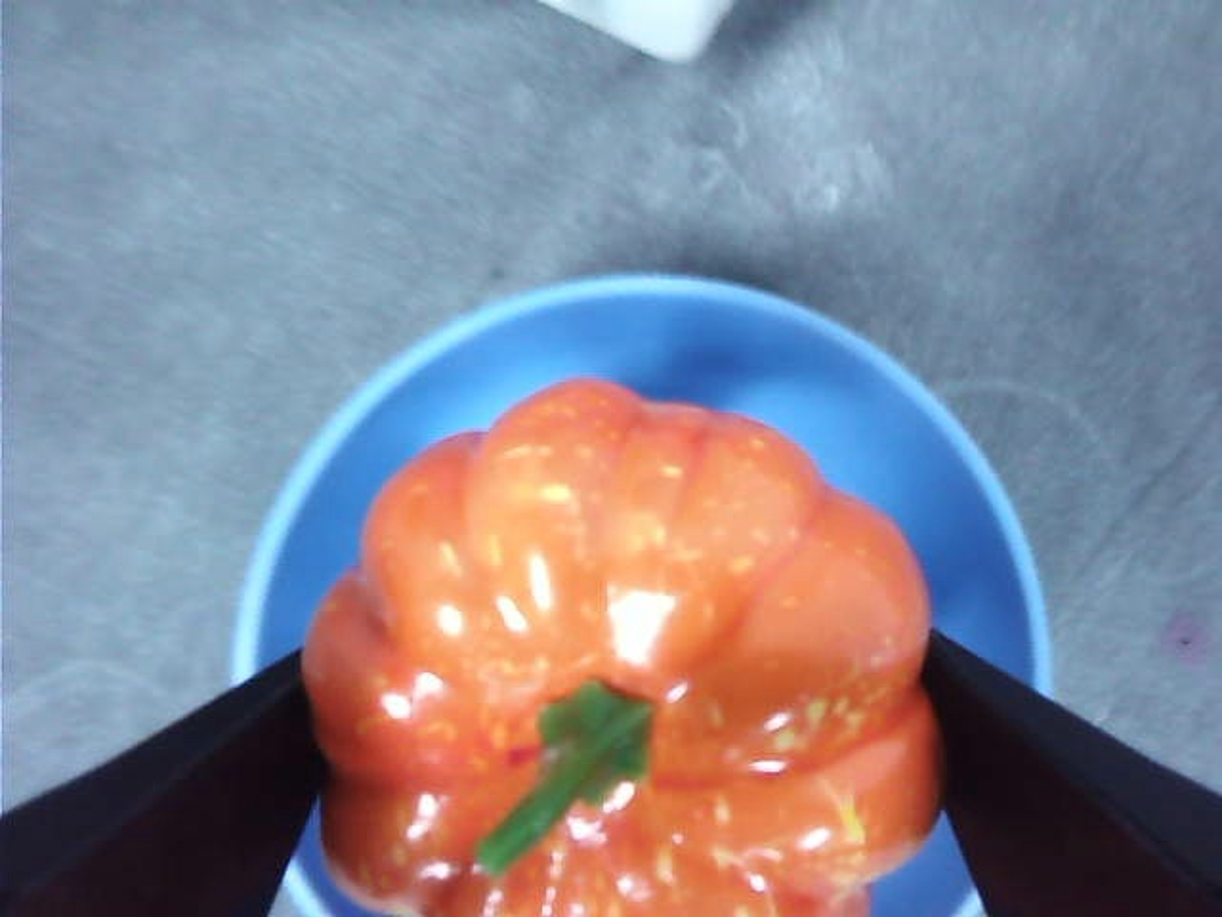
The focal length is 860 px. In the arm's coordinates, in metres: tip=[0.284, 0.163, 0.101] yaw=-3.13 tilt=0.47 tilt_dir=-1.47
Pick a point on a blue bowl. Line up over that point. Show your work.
Blue bowl: at (680, 339)
Where the gripper would land: (633, 662)
Gap right in the image ~ 0.008 m
Gap up in the image ~ 0.056 m
Image right, in the arm's axes = (cos(yaw), sin(yaw)) = (cos(-3.13), sin(-3.13)) = (-1.000, -0.012)
Image up, in the arm's axes = (-sin(yaw), cos(yaw)) = (0.012, -1.000)
Move = gap right * image right + gap up * image up = 0.008 * (-1.000, -0.012) + 0.056 * (0.012, -1.000) = (-0.007, -0.056) m
Target = tip + move = (0.284, 0.163) + (-0.007, -0.056) = (0.277, 0.107) m
Distance to move = sqrt((-0.007)**2 + (-0.056)**2) = 0.056 m
Lined up already (within 0.02 m)? 0.056 >= 0.02, so no
